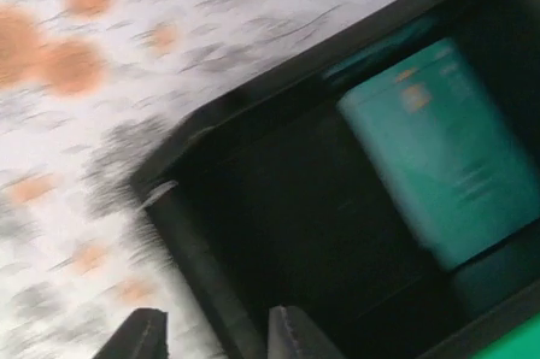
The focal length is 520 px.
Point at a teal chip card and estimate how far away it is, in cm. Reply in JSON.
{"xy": [458, 174], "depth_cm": 24.2}
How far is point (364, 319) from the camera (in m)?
0.240
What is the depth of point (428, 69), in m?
0.249
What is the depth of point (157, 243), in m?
0.256
